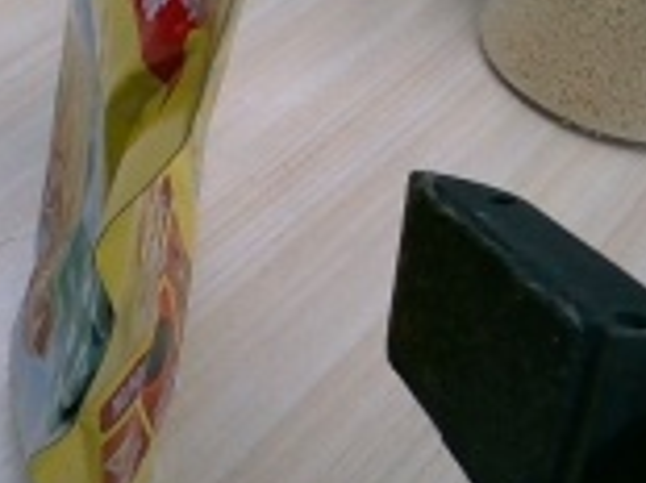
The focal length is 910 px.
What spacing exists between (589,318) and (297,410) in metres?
0.116

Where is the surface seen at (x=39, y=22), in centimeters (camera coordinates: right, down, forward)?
(-8.2, -6.4, 25.2)

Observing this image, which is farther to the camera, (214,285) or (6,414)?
(214,285)

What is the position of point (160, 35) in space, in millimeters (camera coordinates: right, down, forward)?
(-14, -17, 75)

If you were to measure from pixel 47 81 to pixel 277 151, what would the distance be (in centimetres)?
6.5

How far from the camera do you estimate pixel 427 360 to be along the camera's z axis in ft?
0.354

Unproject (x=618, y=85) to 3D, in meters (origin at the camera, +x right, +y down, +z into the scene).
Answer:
(0.076, -0.042, 0.266)

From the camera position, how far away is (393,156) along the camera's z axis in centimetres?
25.3

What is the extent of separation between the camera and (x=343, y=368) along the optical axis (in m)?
0.203

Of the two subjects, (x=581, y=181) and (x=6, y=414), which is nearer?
(x=6, y=414)

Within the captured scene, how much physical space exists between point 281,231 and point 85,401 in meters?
0.115

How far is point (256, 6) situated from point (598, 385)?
0.726ft

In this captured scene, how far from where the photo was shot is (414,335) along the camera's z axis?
4.37 inches

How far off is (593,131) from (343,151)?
0.246 feet

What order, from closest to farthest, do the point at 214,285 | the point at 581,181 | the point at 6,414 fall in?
the point at 6,414 → the point at 214,285 → the point at 581,181

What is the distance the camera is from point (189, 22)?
0.072 metres

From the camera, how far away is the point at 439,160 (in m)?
0.257

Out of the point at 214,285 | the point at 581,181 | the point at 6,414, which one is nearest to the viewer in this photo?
the point at 6,414

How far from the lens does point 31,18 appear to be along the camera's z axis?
0.252 m

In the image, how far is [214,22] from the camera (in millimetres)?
71

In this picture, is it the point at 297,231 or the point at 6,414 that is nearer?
the point at 6,414

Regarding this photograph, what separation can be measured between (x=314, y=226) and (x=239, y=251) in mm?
22

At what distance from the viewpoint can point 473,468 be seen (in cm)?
9.9
